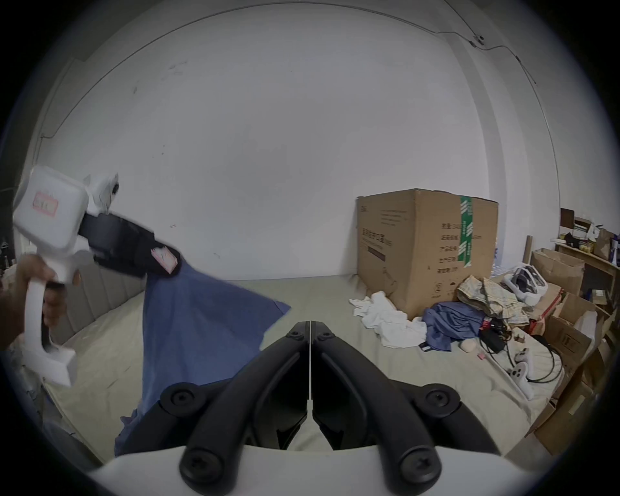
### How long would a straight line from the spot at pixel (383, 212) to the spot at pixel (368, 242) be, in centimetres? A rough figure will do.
24 cm

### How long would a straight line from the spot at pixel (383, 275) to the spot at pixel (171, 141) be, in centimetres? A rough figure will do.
160 cm

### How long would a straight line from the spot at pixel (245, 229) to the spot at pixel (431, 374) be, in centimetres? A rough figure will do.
115 cm

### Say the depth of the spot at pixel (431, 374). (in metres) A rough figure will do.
0.35 m

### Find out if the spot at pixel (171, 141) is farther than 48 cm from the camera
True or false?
true

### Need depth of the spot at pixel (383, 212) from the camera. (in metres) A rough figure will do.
0.76 m

